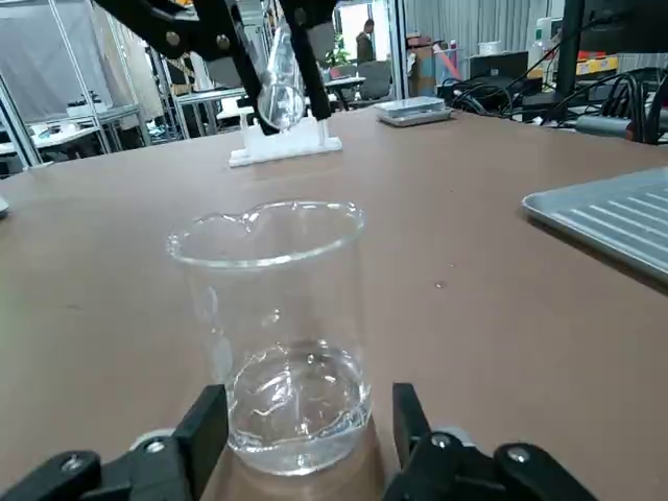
Query: Estimate how far from the lens the spot at 358,157 is. In mm, please. Roughly is fine.
Result: 703 mm
Query: Estimate how far from the lens the spot at 338,403 is. In mm, please. Roughly is fine.
Result: 182 mm
Query: Estimate how far from the lens the spot at 105,269 is. In mm, please. Roughly is fine.
Result: 400 mm
Query: Estimate how far from the lens the spot at 159,463 is. In mm, please. Roughly is fine.
Result: 94 mm
